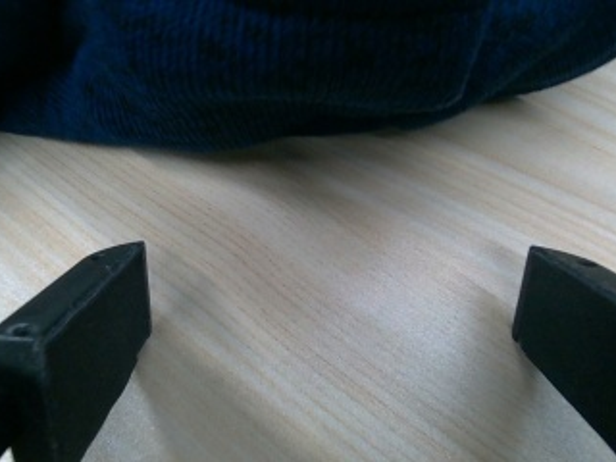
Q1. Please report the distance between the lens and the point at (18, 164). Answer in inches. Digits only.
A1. 4.8

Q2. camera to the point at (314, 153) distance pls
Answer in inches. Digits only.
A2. 5.0

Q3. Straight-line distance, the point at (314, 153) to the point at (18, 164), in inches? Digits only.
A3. 3.5

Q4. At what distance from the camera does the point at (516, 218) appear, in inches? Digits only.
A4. 4.7

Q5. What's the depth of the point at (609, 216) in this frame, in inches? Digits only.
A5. 4.8

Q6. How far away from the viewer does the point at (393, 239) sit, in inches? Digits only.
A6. 4.5

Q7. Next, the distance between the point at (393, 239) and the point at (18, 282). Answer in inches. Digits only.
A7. 3.9

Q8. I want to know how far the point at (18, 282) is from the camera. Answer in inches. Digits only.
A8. 4.1

